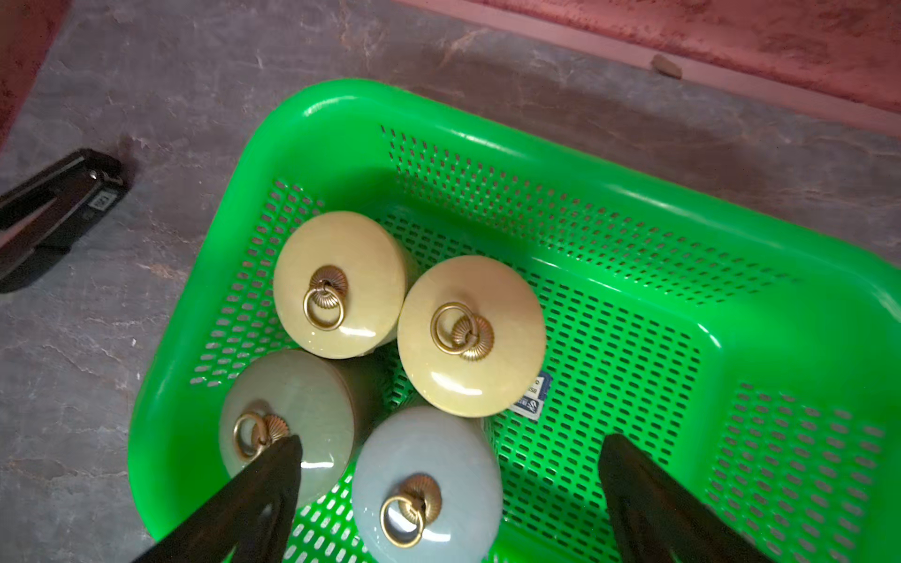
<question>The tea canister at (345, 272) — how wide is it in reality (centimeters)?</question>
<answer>Roughly 7.7 cm.</answer>
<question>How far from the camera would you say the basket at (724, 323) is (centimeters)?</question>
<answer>Around 22.0 cm.</answer>
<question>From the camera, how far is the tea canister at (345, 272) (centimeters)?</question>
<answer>17.8 cm.</answer>
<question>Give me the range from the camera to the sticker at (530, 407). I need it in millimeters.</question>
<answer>Looks like 245 mm.</answer>
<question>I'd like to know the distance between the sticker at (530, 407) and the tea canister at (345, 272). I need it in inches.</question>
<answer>~6.7 in</answer>
